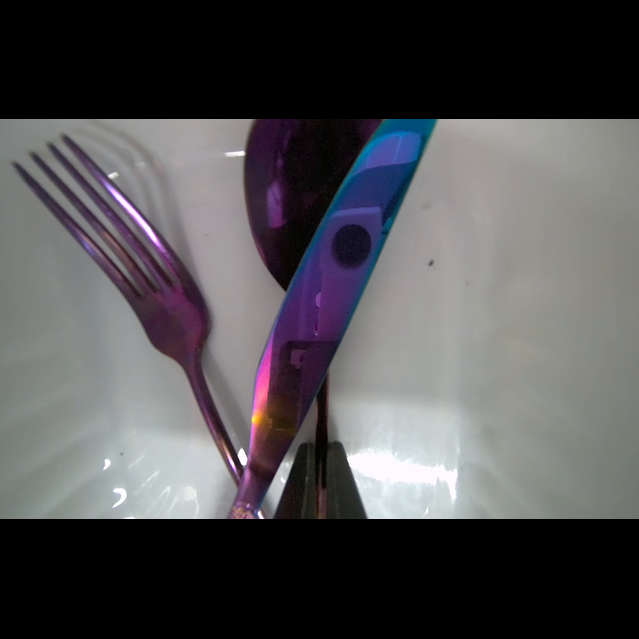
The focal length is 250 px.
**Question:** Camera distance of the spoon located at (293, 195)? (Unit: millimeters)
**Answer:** Around 69mm.

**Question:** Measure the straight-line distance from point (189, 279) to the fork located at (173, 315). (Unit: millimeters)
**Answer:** Around 13mm.

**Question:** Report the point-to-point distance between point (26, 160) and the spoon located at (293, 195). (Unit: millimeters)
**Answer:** Roughly 79mm in a straight line.

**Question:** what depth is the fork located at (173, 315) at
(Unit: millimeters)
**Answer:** Roughly 83mm from the viewpoint.

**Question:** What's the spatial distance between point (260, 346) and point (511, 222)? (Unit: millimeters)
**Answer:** roughly 87mm

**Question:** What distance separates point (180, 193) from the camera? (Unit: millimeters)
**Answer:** About 75mm from the camera.

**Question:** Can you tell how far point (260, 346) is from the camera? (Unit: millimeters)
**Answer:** It's roughly 87mm from the lens.

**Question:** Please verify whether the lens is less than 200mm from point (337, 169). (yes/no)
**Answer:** yes

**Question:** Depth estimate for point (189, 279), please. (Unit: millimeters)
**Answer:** It's 80mm away.

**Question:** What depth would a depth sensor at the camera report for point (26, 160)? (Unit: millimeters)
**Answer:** Around 72mm.

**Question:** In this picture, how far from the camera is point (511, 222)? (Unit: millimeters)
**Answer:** 76mm, roughly.

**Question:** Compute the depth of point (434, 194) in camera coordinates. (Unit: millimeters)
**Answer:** Approximately 75mm.

